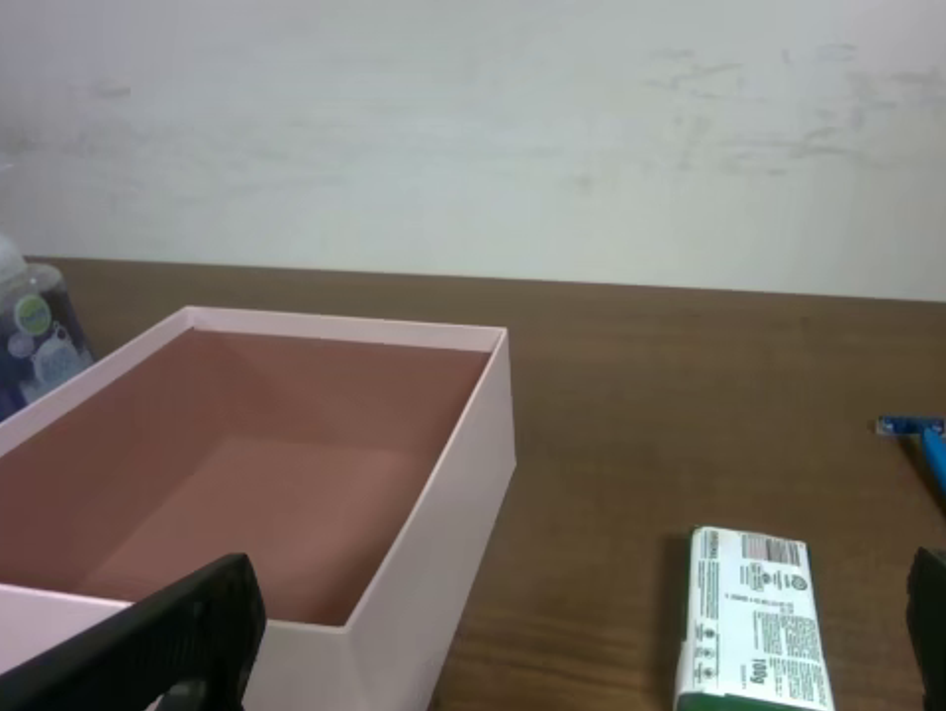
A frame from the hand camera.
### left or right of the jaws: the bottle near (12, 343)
Left.

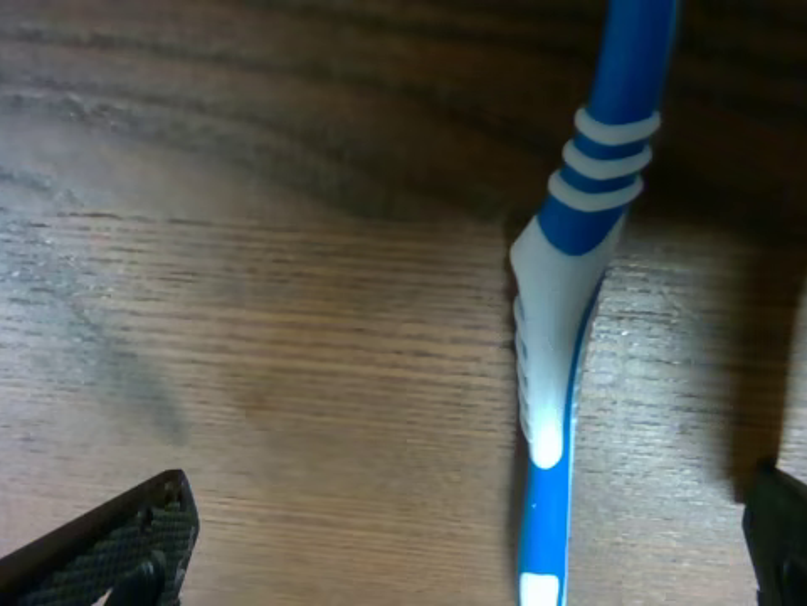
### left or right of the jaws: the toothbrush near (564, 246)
Right.

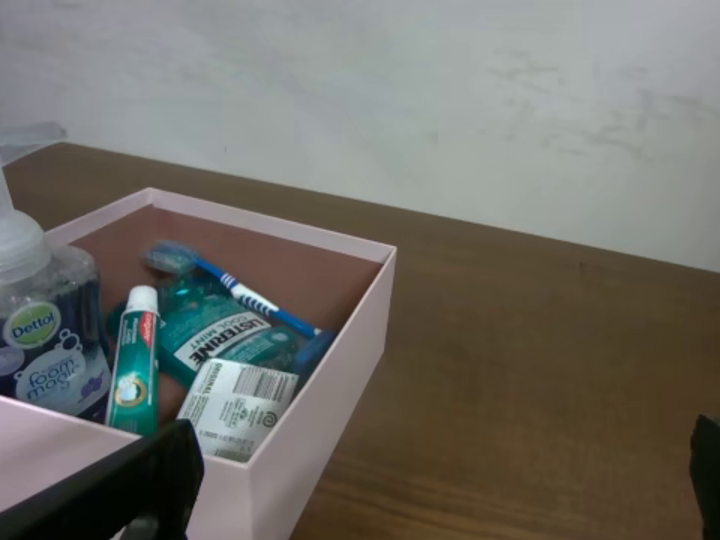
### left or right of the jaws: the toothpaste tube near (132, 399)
Left.

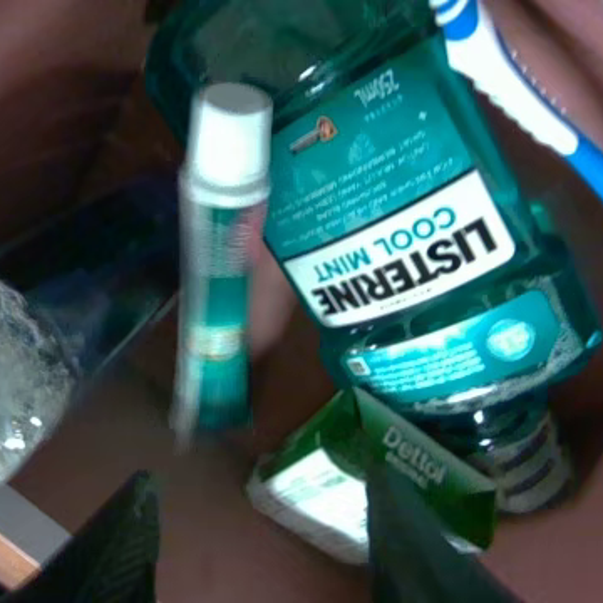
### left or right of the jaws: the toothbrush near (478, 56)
Right.

